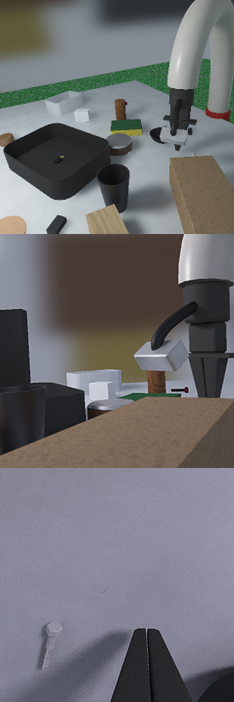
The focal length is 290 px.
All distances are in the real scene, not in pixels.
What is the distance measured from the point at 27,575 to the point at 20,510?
0.093 ft

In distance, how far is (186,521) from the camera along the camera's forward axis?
108mm

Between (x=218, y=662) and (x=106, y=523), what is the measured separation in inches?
3.76

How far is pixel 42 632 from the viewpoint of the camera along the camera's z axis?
141 mm

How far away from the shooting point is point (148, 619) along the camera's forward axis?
0.135m

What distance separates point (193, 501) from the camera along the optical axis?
0.103 meters

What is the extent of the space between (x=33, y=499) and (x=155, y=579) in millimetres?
57

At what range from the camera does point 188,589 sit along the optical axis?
0.125 m

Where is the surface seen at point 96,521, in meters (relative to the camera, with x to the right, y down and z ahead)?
(-0.008, -0.024, 0.108)

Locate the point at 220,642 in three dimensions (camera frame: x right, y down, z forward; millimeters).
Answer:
(52, 29, 142)

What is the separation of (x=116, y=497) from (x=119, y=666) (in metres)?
0.090

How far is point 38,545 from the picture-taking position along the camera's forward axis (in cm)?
11.5

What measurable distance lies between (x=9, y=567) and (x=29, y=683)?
0.075 meters

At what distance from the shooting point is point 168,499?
0.103m

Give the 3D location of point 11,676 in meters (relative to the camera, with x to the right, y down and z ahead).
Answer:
(-0.058, 0.050, 0.159)

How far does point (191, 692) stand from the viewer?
16.5 centimetres

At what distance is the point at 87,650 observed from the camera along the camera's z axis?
0.483ft

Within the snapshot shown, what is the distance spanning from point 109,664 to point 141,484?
94mm
